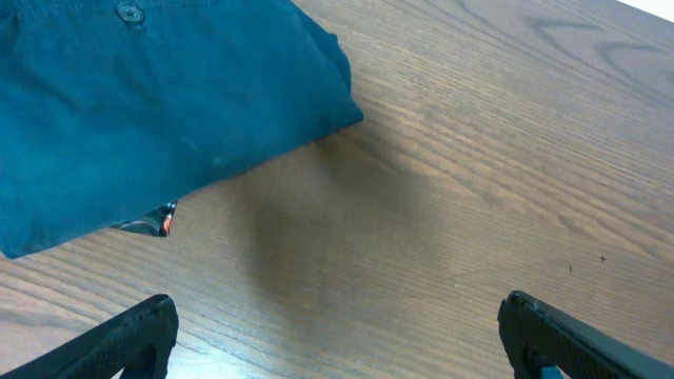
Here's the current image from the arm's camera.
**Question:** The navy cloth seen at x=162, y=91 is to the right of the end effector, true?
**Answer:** No.

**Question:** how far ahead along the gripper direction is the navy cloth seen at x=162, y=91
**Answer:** 14.6 centimetres.

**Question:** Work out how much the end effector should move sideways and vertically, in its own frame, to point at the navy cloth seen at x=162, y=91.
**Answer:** Left: 11.0 centimetres, up: 3.5 centimetres.

